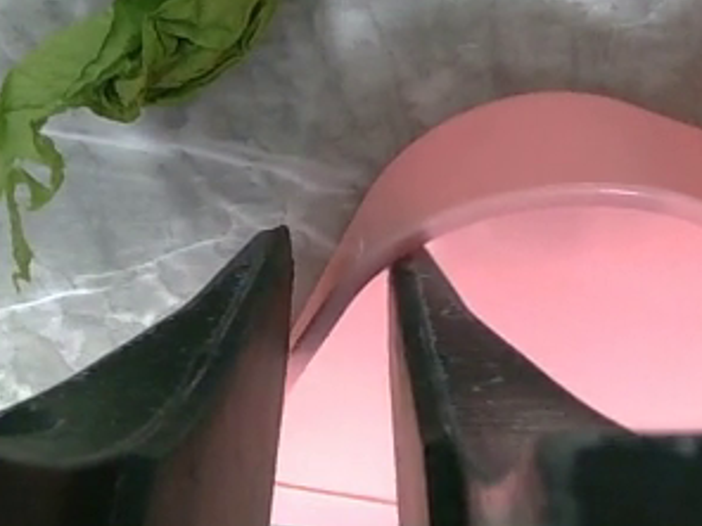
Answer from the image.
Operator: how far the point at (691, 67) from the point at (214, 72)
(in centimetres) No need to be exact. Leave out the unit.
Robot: 8
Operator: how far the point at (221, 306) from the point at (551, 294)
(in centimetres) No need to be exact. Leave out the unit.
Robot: 8
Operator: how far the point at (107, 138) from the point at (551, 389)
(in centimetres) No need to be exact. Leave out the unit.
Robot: 9
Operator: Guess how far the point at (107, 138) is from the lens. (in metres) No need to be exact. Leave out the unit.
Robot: 0.15
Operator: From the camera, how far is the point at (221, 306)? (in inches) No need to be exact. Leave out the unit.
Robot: 4
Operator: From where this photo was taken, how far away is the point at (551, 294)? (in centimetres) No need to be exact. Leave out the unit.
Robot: 17
